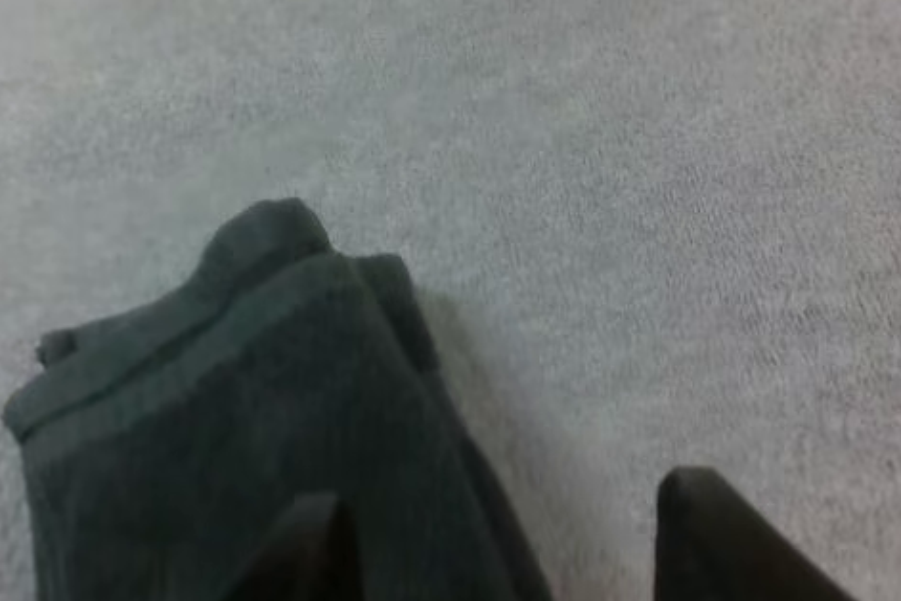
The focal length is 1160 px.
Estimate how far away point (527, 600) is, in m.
0.358
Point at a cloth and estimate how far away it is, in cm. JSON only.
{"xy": [270, 383], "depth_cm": 36.6}
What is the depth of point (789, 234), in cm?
40.6
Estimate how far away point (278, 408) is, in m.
0.366
